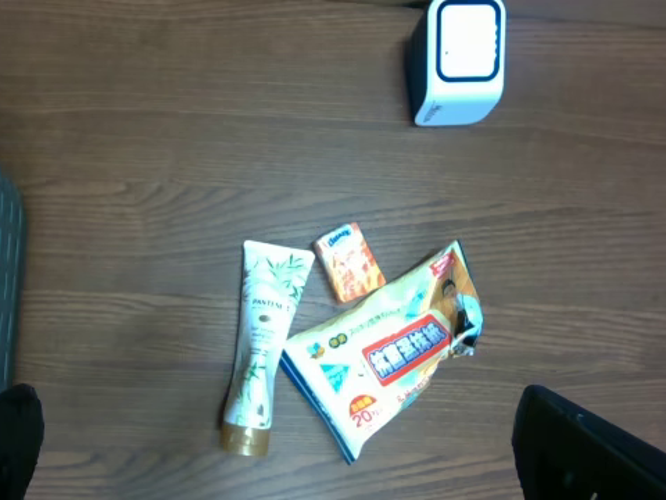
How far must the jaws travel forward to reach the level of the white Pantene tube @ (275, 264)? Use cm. 35.5
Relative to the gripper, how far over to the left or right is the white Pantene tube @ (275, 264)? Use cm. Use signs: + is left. -0.6
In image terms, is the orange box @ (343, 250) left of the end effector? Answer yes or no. no
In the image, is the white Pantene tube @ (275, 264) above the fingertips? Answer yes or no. yes
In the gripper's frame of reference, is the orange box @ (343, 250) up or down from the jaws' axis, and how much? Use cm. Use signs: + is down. 14.0
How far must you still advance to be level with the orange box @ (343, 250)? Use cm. 36.4
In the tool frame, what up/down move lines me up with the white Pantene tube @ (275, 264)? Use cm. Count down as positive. 15.2
